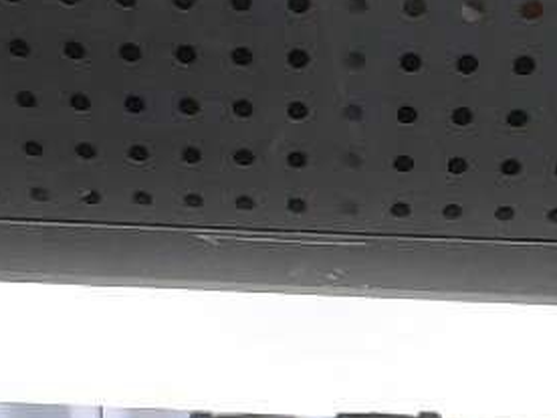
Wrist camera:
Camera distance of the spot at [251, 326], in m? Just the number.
0.31
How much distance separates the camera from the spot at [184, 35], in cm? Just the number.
28
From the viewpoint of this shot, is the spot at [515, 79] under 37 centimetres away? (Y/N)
Y
